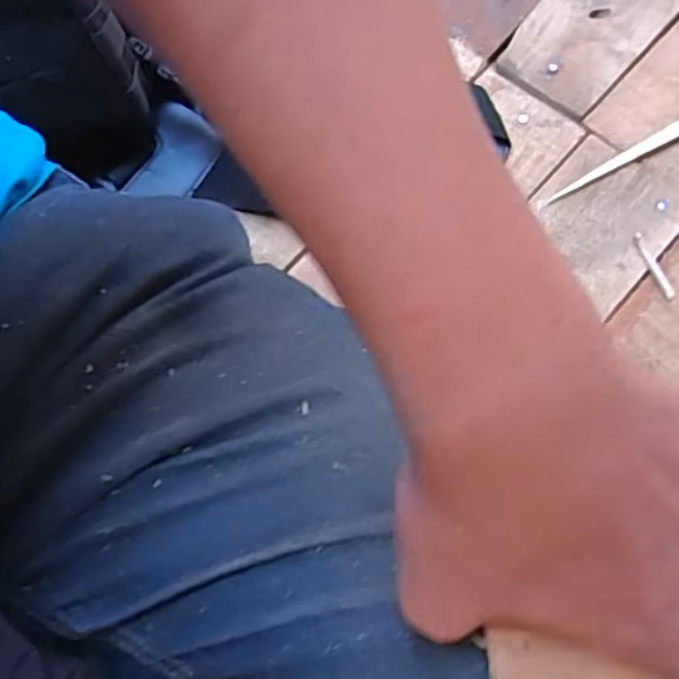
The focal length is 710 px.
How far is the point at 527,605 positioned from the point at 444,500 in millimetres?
41

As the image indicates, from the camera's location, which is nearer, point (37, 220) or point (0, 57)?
point (37, 220)

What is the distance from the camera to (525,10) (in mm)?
525

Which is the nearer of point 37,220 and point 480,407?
point 480,407

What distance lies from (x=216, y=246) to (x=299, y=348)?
0.07 metres

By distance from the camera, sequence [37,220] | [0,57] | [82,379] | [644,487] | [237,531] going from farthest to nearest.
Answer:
[0,57]
[37,220]
[82,379]
[237,531]
[644,487]

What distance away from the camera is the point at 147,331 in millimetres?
286

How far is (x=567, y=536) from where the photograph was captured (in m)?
0.17

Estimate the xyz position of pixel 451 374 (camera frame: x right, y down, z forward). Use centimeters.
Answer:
(2.3, 0.7, 14.8)

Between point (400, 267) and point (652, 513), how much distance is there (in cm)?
9.7

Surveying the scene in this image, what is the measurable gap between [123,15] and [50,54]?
0.31m

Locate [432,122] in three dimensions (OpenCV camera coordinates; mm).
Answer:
(19, -45, 144)

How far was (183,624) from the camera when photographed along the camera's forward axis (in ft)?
0.79

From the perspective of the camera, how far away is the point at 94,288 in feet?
0.97

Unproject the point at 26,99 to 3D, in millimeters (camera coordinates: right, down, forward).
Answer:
(-193, -148, 432)

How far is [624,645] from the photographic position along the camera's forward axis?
0.19 metres

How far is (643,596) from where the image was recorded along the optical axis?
0.19 metres

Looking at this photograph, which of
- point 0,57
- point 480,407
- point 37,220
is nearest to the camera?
point 480,407

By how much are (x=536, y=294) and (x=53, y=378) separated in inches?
8.00

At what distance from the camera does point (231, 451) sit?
0.824 ft

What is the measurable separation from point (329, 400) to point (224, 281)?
8.0 centimetres

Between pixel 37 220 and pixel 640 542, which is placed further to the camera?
pixel 37 220

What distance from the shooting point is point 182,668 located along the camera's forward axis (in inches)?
9.68
